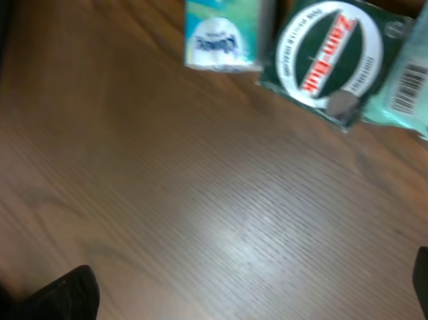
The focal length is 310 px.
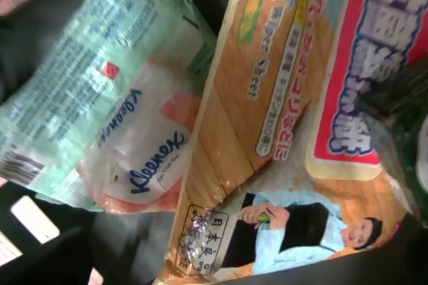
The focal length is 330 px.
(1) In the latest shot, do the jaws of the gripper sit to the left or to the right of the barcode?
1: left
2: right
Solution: 2
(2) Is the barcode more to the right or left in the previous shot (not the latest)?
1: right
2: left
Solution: 1
